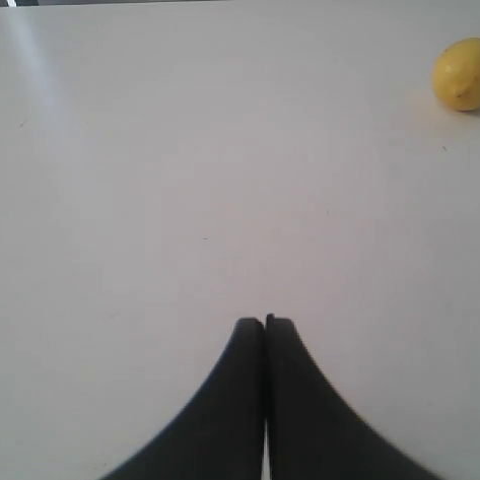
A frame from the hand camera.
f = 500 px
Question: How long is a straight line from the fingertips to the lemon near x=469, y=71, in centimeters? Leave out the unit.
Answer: 32.9

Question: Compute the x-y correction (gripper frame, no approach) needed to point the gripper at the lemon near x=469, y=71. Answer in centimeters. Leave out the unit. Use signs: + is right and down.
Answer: (15.5, -4.5)

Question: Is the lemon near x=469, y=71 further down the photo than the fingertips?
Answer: no

